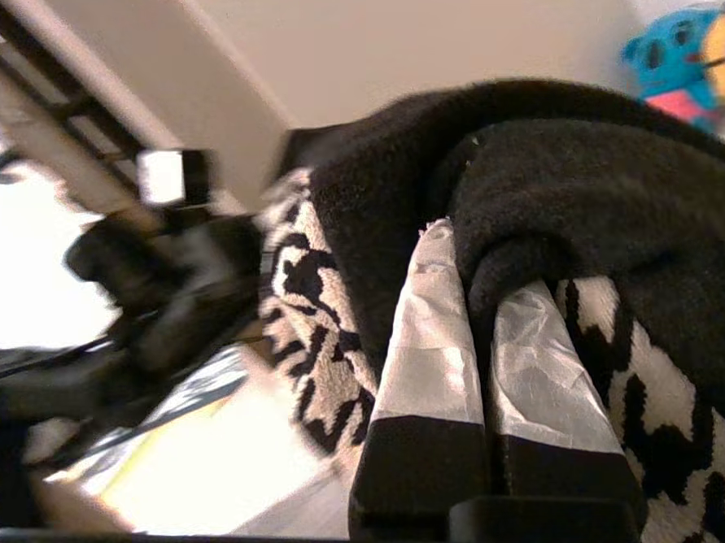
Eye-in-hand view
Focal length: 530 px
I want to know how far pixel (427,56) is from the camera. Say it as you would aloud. Six hundred twenty-seven millimetres
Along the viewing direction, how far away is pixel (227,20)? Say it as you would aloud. Five hundred eighty-five millimetres
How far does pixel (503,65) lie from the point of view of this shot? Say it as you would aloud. Six hundred fifty-two millimetres
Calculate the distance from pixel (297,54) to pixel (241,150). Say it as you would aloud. One hundred twenty-six millimetres
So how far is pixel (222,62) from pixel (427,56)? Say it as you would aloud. Two hundred thirty-seven millimetres
